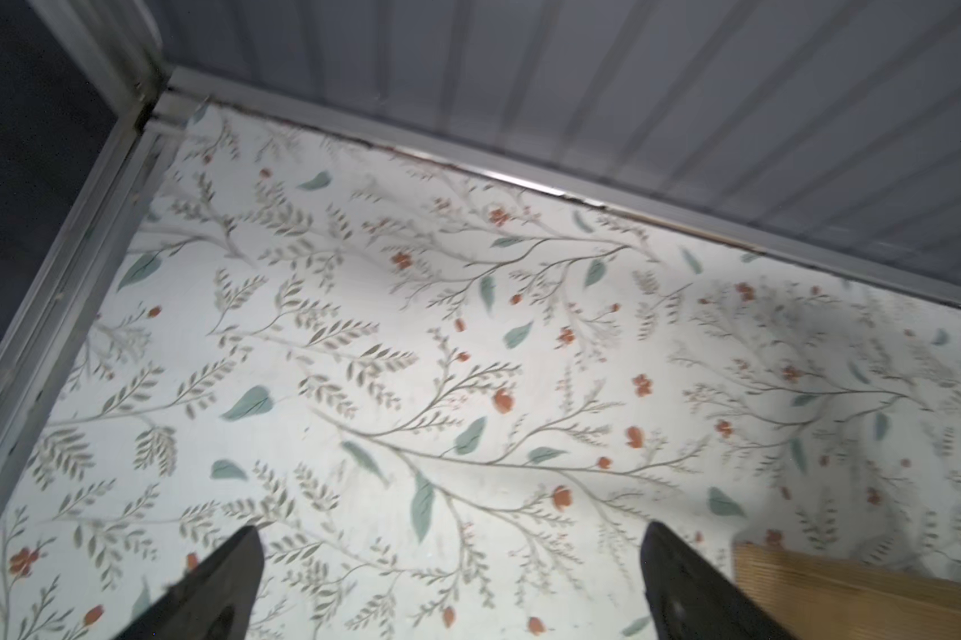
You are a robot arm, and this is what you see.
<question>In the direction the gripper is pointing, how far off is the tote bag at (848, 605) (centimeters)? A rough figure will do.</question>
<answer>6 centimeters.</answer>
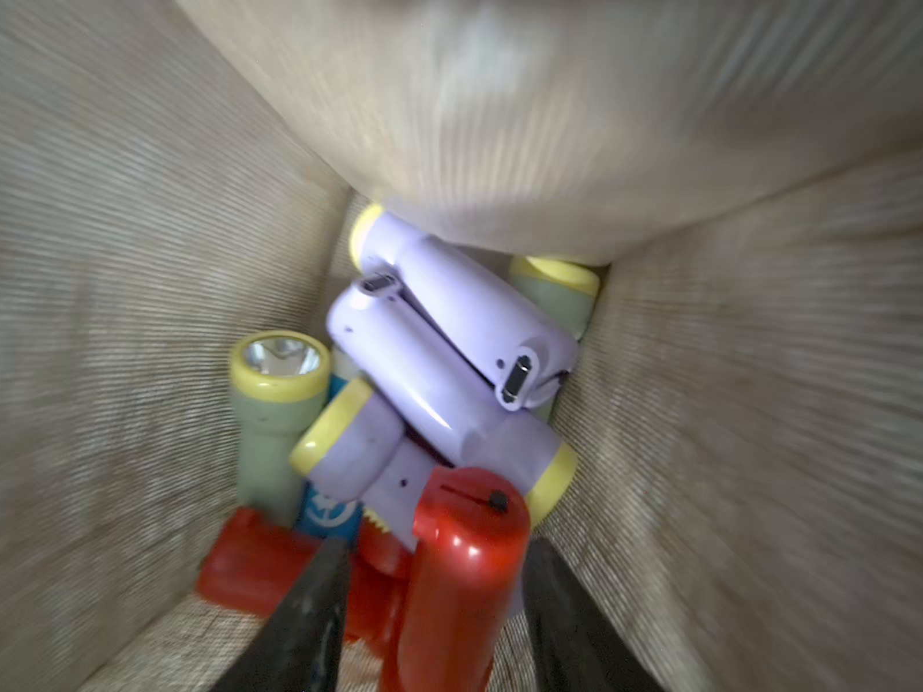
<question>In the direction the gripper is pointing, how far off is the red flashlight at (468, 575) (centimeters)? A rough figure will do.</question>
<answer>1 centimeter.</answer>
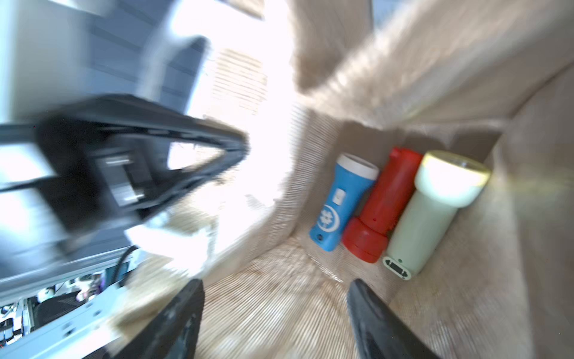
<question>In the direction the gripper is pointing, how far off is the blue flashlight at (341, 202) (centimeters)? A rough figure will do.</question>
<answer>16 centimeters.</answer>
